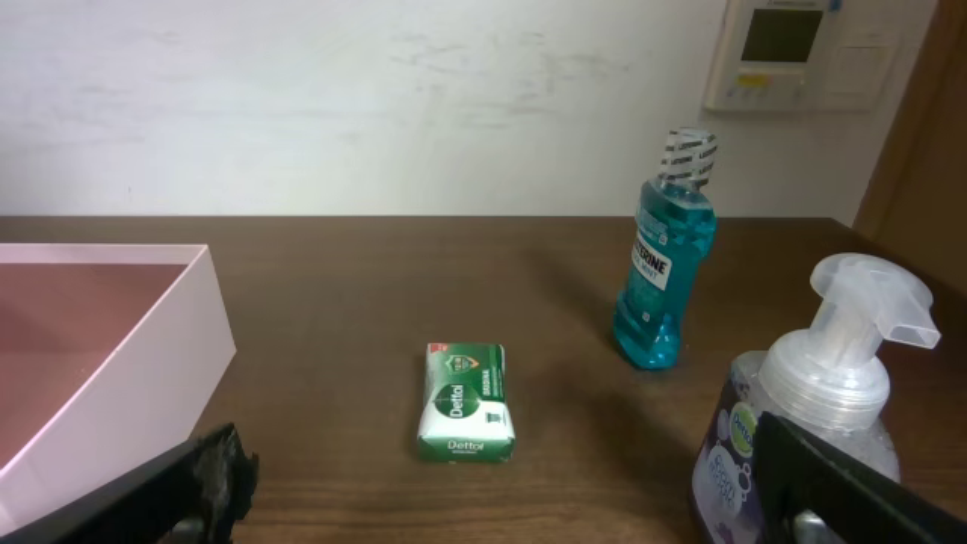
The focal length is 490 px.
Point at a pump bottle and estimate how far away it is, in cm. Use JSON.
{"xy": [813, 380], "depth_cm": 19.3}
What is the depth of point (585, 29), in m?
0.539
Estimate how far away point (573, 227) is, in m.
0.618
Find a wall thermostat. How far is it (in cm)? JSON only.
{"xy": [807, 52], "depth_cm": 56.2}
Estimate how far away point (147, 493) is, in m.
0.068
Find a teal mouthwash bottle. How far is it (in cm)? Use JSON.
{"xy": [676, 216], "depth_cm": 32.8}
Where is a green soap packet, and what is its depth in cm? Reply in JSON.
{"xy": [464, 432], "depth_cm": 28.5}
